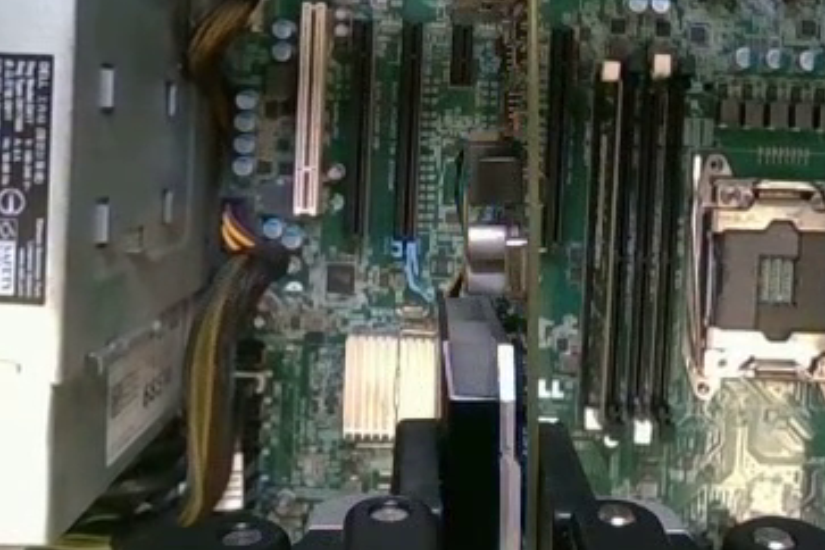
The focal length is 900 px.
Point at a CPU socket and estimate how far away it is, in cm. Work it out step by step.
Location: (778, 244)
Edges: (773, 377), (783, 179)
Apparent span = sqrt((783 - 773)^2 + (377 - 179)^2) = 198 px
Physical span ≈ 8.2 cm
Depth = focal length * physical span / apparent span = 900 * 8.2 / 198 = 37.3 cm
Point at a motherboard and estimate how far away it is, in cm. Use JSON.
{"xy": [728, 62], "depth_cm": 37.1}
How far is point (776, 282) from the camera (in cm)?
37.3
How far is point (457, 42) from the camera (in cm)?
36.2
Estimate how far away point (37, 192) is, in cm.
23.0
